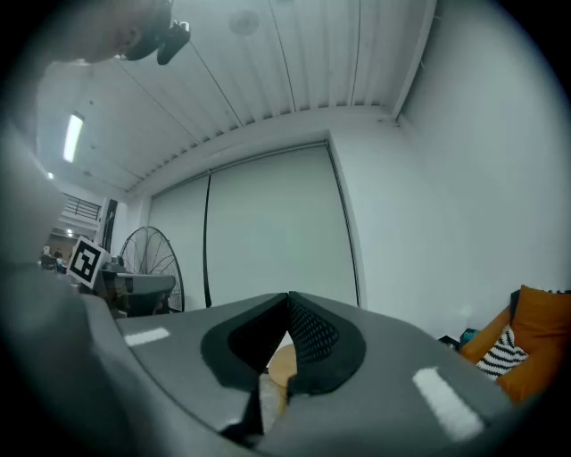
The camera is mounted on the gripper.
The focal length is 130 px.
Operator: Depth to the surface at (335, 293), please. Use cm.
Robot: 116.8 centimetres
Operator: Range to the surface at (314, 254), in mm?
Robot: 1297 millimetres
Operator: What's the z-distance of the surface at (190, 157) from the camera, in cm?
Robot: 171.5 centimetres
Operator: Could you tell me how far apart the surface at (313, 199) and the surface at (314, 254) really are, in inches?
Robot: 23.1 inches
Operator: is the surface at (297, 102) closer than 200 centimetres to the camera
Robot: Yep
